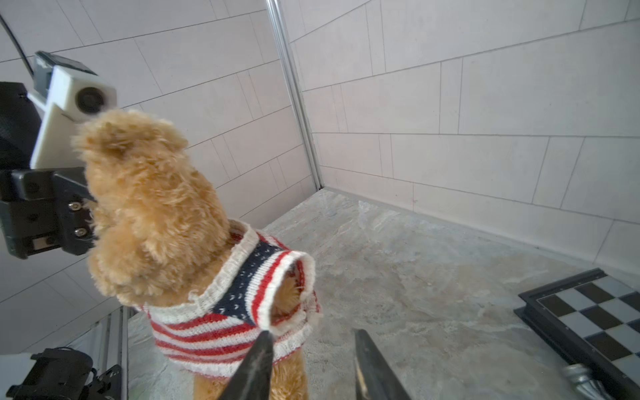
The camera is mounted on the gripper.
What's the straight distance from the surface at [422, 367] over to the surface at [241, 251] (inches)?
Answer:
Straight-line distance, the surface at [422, 367] to the surface at [241, 251]: 13.0 inches.
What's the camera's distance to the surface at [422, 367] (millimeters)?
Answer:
Relative to the camera, the surface at [422, 367] sits at a depth of 331 millimeters.
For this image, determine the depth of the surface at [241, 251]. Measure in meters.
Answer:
From where the picture was taken, the surface at [241, 251] is about 0.166 meters away.
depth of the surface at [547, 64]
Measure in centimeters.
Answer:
Looking through the camera, the surface at [547, 64] is about 33.3 centimeters away.
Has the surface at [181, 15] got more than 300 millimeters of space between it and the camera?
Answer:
yep
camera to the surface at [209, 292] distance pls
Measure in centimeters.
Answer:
From the viewpoint of this photo, the surface at [209, 292] is 15.6 centimeters away.
